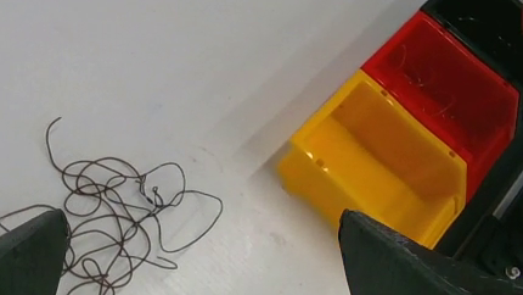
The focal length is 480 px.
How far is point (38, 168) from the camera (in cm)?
45.7
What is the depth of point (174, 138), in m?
0.496
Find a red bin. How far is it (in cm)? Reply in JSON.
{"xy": [449, 90], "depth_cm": 55.2}
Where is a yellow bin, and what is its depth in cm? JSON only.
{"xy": [363, 155], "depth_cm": 53.1}
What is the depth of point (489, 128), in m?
0.544
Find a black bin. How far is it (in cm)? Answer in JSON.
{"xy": [473, 6], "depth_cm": 58.6}
